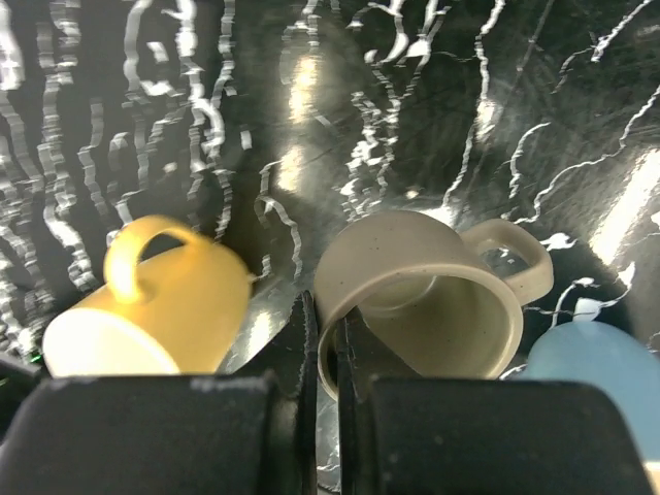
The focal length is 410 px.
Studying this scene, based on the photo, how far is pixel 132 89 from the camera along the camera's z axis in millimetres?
243

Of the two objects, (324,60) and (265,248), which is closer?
(324,60)

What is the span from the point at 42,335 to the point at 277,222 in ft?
0.936

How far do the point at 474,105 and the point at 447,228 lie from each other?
3.61 inches

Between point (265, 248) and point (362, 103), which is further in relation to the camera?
point (265, 248)

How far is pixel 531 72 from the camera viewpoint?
0.188m

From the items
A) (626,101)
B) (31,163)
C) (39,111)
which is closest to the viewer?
(626,101)

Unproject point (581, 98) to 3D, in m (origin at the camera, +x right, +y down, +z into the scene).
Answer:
(0.116, -0.072, 0.187)

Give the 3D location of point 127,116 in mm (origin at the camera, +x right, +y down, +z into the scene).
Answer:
(-130, -86, 252)

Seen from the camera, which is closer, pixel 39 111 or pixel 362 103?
pixel 362 103

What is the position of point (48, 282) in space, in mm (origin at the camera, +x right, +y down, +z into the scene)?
(-244, 26, 341)

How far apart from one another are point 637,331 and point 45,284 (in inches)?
17.22

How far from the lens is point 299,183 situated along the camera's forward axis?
24.2cm

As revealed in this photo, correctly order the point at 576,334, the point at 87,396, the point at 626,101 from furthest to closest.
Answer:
1. the point at 576,334
2. the point at 626,101
3. the point at 87,396

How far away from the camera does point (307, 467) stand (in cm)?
6.3

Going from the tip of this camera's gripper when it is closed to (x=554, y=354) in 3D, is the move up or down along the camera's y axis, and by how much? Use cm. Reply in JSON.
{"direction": "down", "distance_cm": 3.7}

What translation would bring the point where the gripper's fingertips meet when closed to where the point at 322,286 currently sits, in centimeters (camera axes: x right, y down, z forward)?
(-0.2, -0.8, -1.8)

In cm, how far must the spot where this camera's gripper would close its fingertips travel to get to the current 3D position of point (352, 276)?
3.3

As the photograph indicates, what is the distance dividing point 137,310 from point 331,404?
133 millimetres

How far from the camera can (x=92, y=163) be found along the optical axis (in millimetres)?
275

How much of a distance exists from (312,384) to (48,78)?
28.8 centimetres

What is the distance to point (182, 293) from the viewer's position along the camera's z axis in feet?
0.708

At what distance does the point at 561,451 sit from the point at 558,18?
8.09 inches

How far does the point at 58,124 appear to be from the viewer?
268 mm

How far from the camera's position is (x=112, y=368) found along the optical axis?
0.667 feet

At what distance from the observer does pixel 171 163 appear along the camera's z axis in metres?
0.259

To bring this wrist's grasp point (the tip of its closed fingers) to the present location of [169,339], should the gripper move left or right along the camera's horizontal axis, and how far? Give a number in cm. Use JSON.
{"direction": "left", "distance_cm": 7.7}
